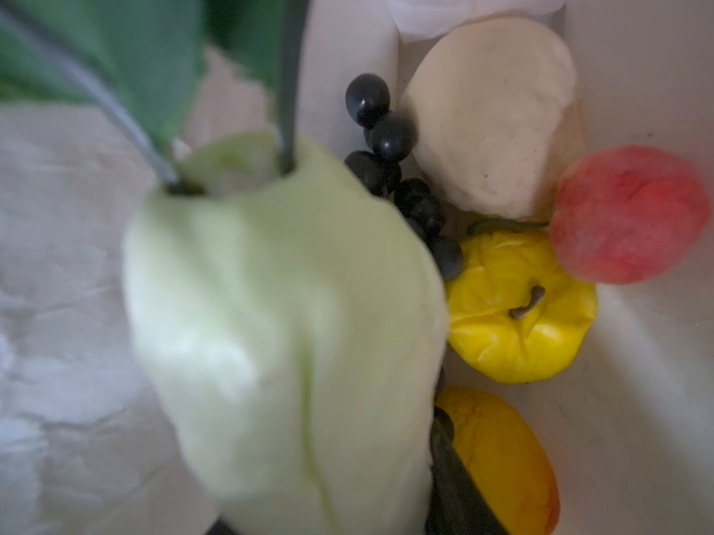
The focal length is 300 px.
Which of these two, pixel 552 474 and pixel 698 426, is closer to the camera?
pixel 698 426

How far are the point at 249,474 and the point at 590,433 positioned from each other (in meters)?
0.15

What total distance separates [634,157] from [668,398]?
80mm

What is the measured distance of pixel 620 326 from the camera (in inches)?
4.67

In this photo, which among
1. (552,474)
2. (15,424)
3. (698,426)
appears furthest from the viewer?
(552,474)

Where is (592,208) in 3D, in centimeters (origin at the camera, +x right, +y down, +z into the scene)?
(7.0, -1.7, 8.9)

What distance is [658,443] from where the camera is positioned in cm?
10.6

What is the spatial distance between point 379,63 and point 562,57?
0.07m

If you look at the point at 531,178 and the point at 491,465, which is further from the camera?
the point at 491,465

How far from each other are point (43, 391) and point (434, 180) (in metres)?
0.14

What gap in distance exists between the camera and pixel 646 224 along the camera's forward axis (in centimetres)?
8.1

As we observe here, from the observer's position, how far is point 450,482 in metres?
0.06

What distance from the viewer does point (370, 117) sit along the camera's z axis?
0.402 feet

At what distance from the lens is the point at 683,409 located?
0.324ft

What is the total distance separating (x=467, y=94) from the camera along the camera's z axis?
106 mm

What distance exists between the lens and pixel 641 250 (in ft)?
0.27

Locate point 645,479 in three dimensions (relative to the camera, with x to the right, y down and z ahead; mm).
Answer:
(107, 74, 111)

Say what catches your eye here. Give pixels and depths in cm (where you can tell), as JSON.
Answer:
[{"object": "white bulb", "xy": [490, 117], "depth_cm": 10.5}, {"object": "orange fruit", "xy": [504, 453], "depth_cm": 13.9}, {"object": "blurred pale green vegetable", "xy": [283, 324]}, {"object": "yellow fruit", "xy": [519, 306], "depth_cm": 12.2}]
